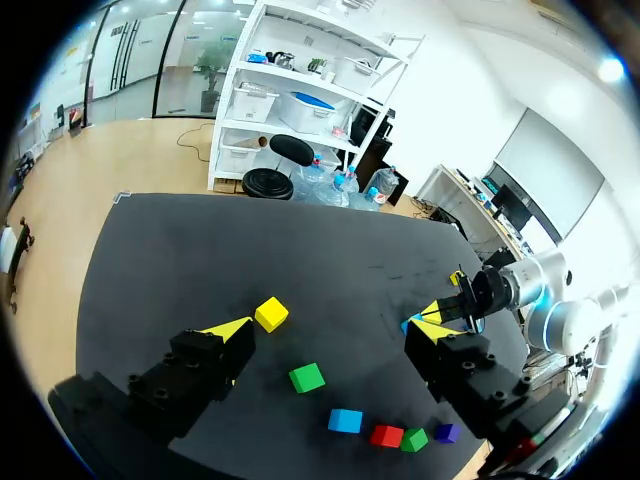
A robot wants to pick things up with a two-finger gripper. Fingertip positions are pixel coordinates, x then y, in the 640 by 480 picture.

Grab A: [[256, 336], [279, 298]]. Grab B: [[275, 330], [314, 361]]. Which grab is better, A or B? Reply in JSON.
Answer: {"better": "A", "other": "finger_hits_object"}

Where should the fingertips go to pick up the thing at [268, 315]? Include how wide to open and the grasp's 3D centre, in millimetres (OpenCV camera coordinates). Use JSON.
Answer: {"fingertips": [[256, 304], [283, 331]], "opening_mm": 52, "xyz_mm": [-79, 98, 261]}

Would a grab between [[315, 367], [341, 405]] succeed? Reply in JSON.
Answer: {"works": false, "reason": "finger_hits_object"}

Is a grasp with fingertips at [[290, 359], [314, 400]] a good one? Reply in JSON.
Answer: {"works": true}

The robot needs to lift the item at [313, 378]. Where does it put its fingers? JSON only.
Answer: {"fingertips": [[284, 386], [321, 372]]}

